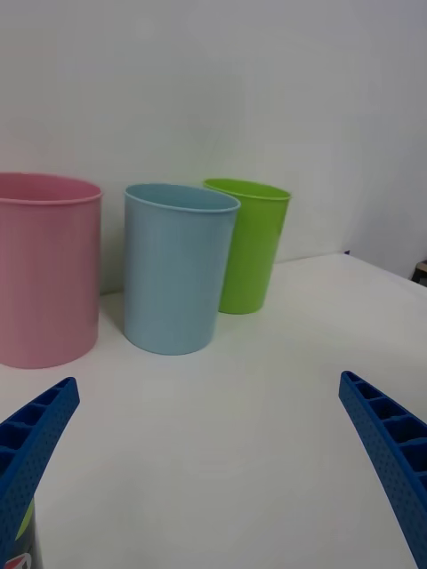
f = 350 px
Q1. What's the blue bin at (175, 253)'s width? A rough figure will do. Spell it out.
A1. one hundred forty-two millimetres

Q2. How much distance separates the camera from the pink bin at (49, 242)? A rough figure will do. Spell it out.
A2. three hundred eighty-five millimetres

Q3. What would the blue bin at (175, 253) measure tip to tip? A rough figure will do. Spell it out.
A3. two hundred sixty-seven millimetres

Q4. The blue bin at (175, 253) is how far from the camera? A rough figure will do. Spell it out.
A4. four hundred forty-seven millimetres

